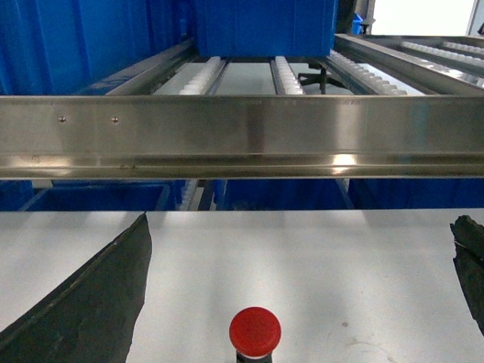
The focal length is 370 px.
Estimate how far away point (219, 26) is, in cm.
83.9
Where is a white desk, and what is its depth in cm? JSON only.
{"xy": [332, 258], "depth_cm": 42.3}
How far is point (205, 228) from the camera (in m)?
0.47
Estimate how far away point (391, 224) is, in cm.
47.7
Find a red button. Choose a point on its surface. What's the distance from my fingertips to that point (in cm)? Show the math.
Where the fingertips would meet: pixel (298, 238), depth ~ 10.0 cm
Red button: pixel (256, 331), depth ~ 26.9 cm
Ahead = object depth - fingertip depth = 26.9 - 10.0 = 16.9 cm
Right of the fingertips ~ -1.6 cm
Down from the fingertips ~ 10.6 cm
Distance = sqrt(ahead**2 + right**2 + down**2) = sqrt(16.9**2 + (-1.6)**2 + 10.6**2) = 20.0 cm
